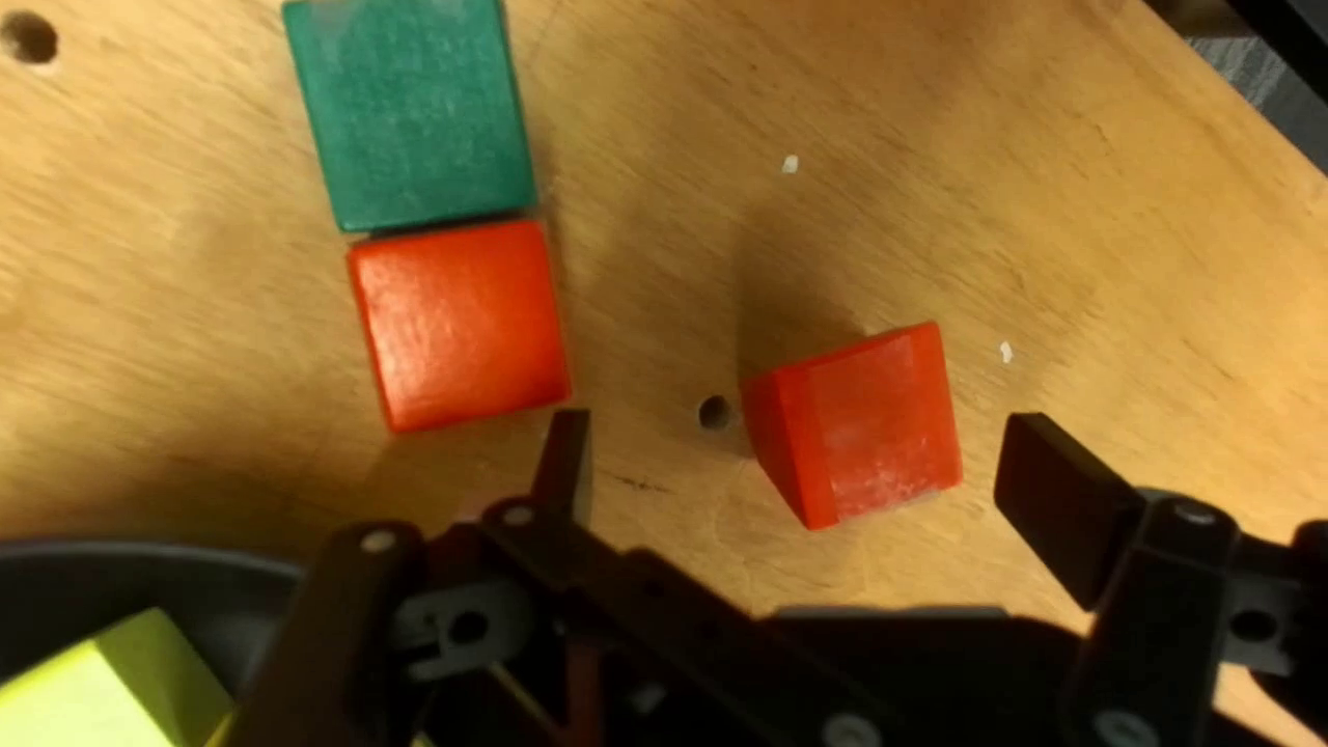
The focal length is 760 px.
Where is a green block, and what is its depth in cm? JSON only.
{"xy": [403, 60], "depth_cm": 13.5}
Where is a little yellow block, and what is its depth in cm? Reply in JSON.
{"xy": [127, 691], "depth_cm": 13.9}
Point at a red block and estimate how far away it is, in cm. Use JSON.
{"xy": [851, 411], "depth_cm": 16.0}
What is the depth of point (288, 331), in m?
0.164
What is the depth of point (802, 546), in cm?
20.7
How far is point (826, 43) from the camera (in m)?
0.183
